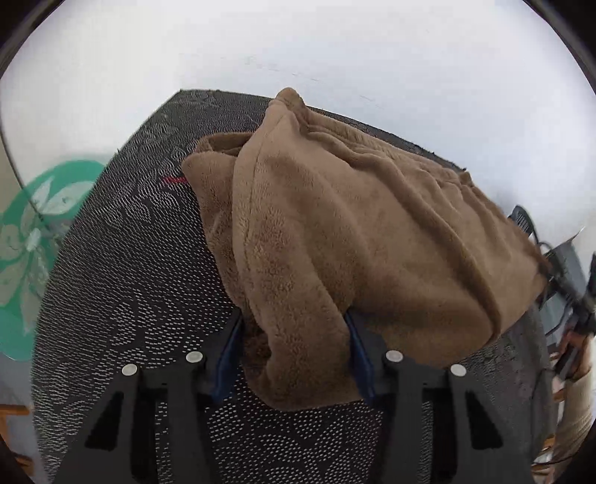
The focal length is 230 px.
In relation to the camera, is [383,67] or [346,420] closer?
[346,420]

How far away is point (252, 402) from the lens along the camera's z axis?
0.367 ft

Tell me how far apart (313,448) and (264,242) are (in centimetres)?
12.7

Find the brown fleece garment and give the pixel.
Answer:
(354,231)

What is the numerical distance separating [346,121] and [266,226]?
0.405m

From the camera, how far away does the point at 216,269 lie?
153mm

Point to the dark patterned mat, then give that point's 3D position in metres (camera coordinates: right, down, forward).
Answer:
(123,298), at (-0.115, 0.029, 0.122)

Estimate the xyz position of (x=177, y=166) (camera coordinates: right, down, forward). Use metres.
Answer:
(-0.117, -0.088, 0.198)

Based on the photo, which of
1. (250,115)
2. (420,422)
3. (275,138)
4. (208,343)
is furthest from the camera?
(250,115)

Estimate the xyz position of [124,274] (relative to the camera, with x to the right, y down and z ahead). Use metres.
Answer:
(-0.119, 0.014, 0.130)

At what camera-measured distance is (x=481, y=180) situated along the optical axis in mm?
582

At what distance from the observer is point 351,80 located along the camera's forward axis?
1.140 feet

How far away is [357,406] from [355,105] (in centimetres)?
50.3

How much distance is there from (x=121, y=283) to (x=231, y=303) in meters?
0.081

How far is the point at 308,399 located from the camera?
0.305 feet

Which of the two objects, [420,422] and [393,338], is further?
[393,338]

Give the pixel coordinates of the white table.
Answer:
[298, 48]

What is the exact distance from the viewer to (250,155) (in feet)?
0.438

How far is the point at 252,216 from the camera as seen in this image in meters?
0.111

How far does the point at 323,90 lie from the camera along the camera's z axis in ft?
1.203
